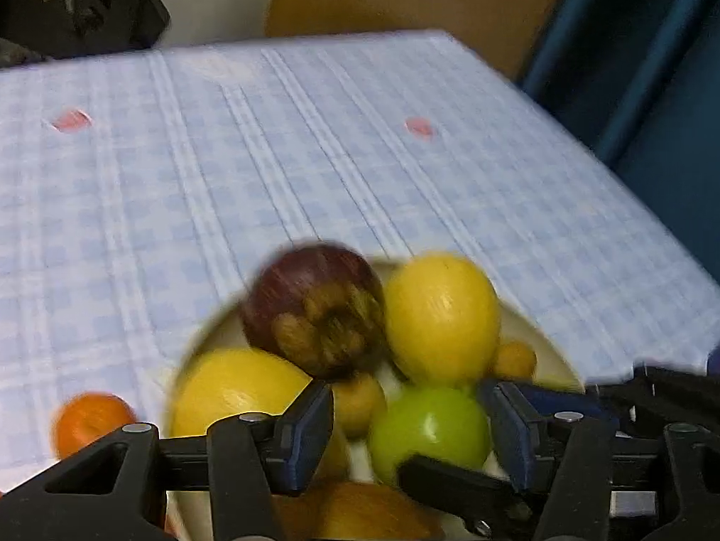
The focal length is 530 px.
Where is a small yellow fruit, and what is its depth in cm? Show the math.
Pixel: (357, 397)
Opposite edges: (350, 379), (368, 428)
Size in pixels = √((368 − 350)² + (428 − 379)²) = 52 px
Real size ≈ 2.0 cm
Distance = focal length × real size / size in pixels = 530 × 2.0 / 52 = 20.4 cm
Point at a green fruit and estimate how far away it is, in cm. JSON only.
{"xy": [440, 424], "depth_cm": 17.6}
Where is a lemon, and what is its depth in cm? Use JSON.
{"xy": [440, 301], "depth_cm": 20.9}
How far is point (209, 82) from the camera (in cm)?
35.2
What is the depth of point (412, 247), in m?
0.299
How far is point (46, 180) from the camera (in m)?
0.245
